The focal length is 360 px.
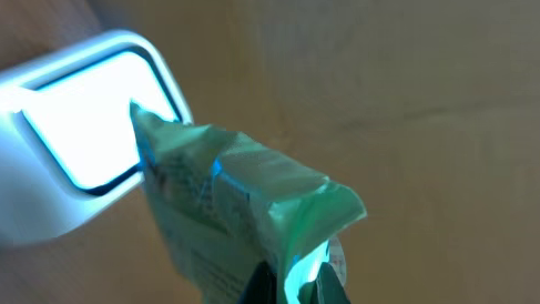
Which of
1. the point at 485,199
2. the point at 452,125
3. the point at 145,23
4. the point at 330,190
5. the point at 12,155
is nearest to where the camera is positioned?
the point at 330,190

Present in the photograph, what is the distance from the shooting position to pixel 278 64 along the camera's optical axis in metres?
0.30

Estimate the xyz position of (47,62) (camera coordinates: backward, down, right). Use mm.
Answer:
(-204, -49, -122)

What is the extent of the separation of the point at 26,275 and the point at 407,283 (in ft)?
1.10

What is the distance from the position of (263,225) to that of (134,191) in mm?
262

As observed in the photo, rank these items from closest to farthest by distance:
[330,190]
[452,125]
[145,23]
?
[330,190], [452,125], [145,23]

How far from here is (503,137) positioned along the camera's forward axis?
26.1 cm

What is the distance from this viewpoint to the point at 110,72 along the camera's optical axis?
22.4 cm

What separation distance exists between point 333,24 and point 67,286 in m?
0.27

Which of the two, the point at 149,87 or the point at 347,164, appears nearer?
the point at 149,87

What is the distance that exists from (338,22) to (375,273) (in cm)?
26.3

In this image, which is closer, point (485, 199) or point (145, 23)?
point (485, 199)

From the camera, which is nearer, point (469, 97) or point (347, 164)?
point (469, 97)

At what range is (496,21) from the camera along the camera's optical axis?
22.6cm

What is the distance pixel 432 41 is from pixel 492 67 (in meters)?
0.04

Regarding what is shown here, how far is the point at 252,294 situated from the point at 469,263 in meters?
0.33

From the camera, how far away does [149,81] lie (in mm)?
240

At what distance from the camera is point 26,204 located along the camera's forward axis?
21.9 cm

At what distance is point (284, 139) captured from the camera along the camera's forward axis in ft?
1.10

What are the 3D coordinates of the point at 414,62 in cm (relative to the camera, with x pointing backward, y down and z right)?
(-25.9, -6.6, 10.7)

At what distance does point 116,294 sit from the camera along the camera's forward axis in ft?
0.96

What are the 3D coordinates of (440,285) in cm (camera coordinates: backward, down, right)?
(-35.8, 13.8, 17.6)

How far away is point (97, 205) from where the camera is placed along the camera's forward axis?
0.22 meters
